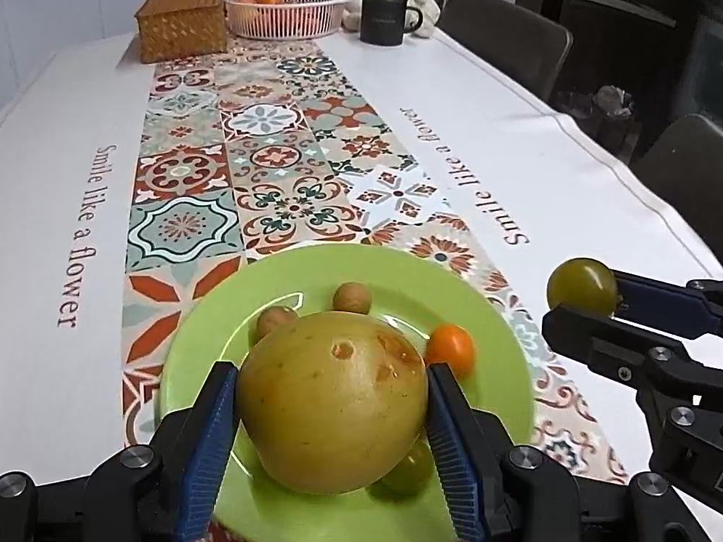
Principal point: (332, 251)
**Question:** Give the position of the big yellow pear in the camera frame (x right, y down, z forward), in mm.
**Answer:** (1, 29, 93)

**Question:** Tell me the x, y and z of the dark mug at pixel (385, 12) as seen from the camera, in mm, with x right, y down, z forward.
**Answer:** (102, -450, 725)

